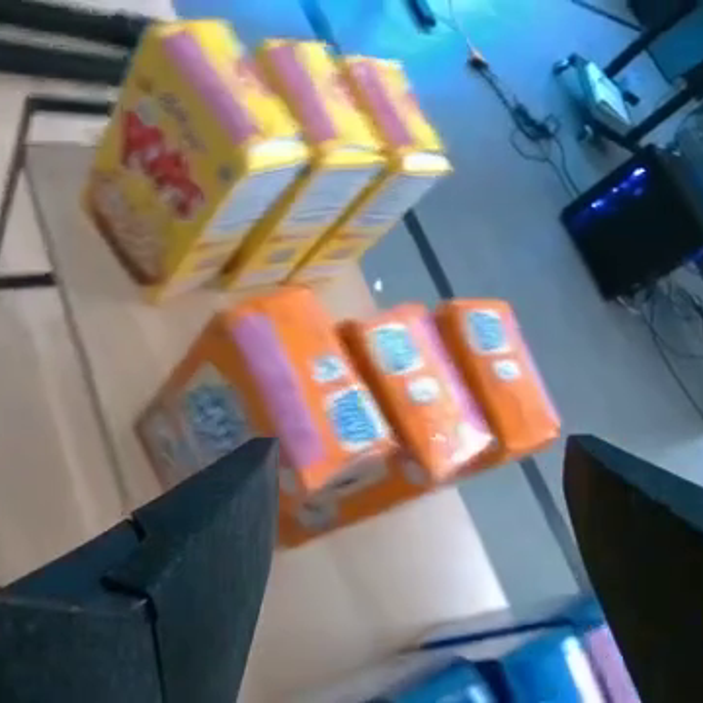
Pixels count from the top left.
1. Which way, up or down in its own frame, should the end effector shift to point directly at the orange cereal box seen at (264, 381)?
down
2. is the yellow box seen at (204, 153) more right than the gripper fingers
no
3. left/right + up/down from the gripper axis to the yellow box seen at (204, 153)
0.081 m left / 0.040 m up
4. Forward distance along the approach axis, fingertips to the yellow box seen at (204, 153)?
0.185 m
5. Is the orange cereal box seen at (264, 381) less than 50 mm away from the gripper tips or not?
no
